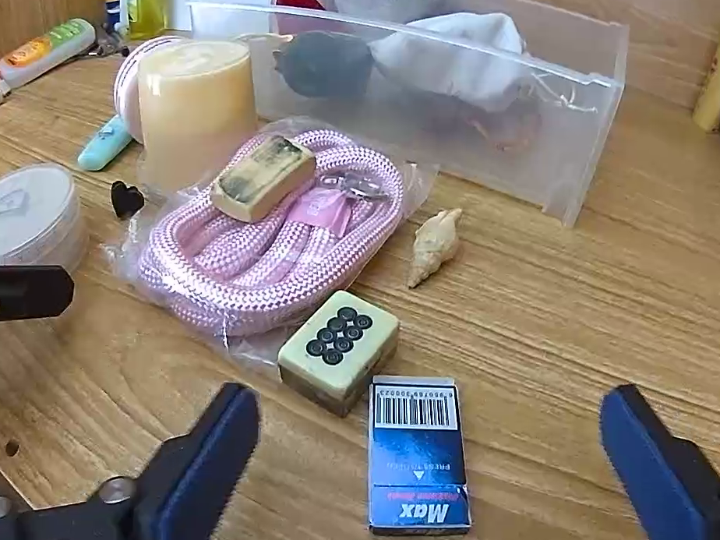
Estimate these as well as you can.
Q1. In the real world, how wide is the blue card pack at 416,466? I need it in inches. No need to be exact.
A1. 1in.

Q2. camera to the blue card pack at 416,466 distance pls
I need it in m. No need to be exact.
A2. 0.13m.

